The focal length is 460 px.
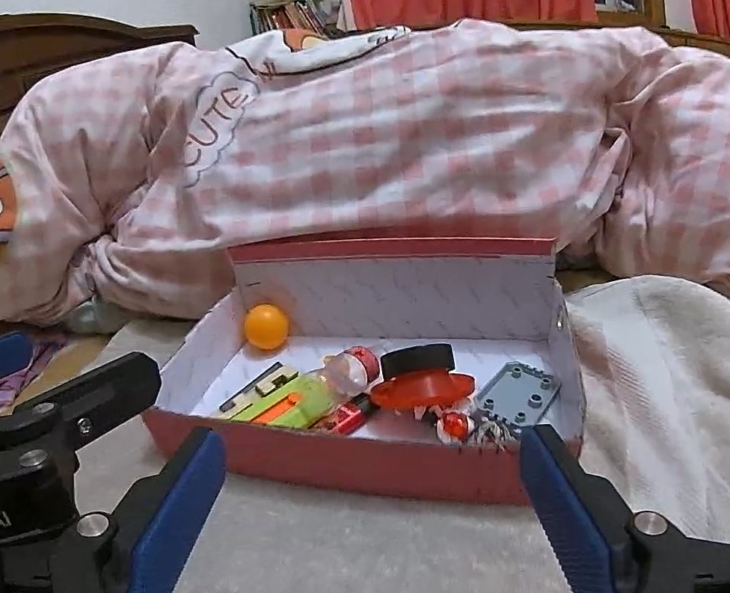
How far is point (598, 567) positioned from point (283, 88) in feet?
1.481

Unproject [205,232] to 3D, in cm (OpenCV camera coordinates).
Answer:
(-14.7, -5.9, 40.2)

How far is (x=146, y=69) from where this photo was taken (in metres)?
0.473

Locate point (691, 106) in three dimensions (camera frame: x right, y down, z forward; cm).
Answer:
(32.7, -19.4, 34.8)

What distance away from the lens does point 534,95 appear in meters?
0.342

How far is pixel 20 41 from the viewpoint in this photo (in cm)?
88.1

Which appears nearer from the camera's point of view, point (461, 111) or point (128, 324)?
point (461, 111)

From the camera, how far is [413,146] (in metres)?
0.354

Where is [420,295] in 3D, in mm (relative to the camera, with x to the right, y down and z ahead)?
(45, -1, 369)

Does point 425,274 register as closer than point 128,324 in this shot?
Yes

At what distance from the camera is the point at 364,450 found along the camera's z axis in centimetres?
23.3

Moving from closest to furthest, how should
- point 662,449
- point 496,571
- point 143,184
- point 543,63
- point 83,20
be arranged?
point 496,571
point 662,449
point 543,63
point 143,184
point 83,20

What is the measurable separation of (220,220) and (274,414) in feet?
0.620

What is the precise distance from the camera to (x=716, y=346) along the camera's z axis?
0.269 m

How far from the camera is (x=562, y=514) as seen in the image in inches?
3.29

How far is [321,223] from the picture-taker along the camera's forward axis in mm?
364

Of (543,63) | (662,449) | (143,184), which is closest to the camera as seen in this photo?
(662,449)

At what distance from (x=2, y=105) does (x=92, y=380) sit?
4.268 ft

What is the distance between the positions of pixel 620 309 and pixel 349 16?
7.595 feet

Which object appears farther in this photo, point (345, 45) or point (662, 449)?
point (345, 45)

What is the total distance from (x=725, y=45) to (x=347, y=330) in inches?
104.40

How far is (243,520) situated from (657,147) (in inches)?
19.58

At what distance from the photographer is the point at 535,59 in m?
0.340
